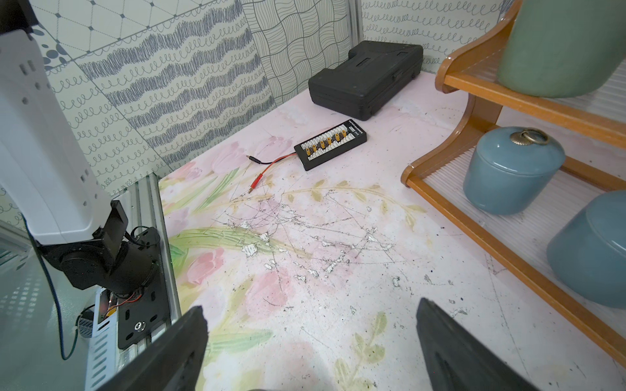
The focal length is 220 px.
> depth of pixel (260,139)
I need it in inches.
22.1 inches
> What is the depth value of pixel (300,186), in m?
0.424 meters
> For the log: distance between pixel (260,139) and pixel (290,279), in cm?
35.8 centimeters
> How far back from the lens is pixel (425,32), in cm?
54.6 centimeters
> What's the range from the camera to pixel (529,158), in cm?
22.7 centimeters
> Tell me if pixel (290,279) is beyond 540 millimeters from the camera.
no
